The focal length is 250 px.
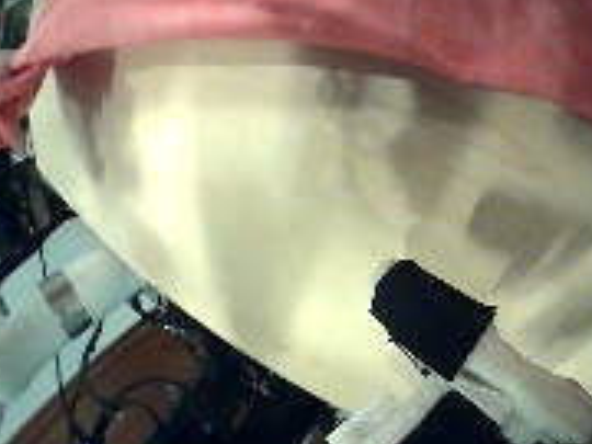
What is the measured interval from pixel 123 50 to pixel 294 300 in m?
0.218

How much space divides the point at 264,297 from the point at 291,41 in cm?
15.0

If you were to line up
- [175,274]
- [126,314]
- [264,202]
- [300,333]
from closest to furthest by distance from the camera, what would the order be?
[264,202] → [300,333] → [175,274] → [126,314]

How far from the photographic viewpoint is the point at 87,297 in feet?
0.870

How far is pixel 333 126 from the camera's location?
0.097 meters

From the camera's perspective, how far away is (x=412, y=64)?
0.073 metres

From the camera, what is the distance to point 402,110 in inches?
3.22

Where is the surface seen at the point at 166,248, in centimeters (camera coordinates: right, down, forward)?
(-11.8, 2.2, 21.0)

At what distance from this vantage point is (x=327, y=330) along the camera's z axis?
15.1 centimetres

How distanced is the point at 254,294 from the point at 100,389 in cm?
169.5

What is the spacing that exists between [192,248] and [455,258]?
177 mm

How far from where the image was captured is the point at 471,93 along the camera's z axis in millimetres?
67

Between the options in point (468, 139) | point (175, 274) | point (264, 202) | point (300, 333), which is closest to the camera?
point (468, 139)

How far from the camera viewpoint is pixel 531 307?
0.262ft

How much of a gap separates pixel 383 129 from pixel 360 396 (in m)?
0.194

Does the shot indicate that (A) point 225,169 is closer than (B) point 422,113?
No

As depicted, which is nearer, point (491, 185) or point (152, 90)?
point (491, 185)

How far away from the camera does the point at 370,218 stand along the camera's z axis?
10.6cm

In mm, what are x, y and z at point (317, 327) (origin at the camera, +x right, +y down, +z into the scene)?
(14, 69, 154)

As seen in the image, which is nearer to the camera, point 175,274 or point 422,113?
point 422,113

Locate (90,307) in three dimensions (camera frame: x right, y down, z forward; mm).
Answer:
(-283, 110, 267)

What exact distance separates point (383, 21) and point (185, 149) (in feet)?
0.411

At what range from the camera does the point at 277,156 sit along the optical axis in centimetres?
11.6
